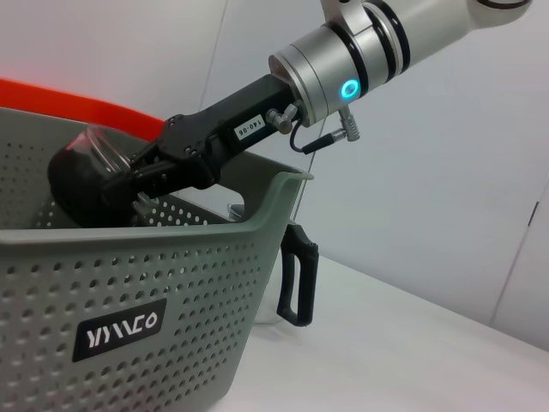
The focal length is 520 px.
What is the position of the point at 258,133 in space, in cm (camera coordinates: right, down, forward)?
(-0.8, -5.4, 37.2)

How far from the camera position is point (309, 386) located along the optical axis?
1.597ft

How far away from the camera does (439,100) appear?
2.919ft

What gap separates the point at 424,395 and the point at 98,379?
381 millimetres

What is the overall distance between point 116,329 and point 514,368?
0.61 m

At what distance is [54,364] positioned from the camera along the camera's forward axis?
0.24 metres

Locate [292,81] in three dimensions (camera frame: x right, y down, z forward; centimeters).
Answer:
(1.6, -8.6, 35.1)

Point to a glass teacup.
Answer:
(99, 150)

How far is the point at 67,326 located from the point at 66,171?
0.565 feet

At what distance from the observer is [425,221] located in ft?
3.01

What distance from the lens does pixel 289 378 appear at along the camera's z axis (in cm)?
49.3

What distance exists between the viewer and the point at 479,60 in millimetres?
860

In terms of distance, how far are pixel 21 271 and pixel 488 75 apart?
0.82 metres

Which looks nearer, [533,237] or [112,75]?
[112,75]

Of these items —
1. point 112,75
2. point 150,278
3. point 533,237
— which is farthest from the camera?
point 533,237

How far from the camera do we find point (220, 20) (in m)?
0.64

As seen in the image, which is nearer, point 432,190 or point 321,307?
point 321,307

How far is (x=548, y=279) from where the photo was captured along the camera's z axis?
844mm
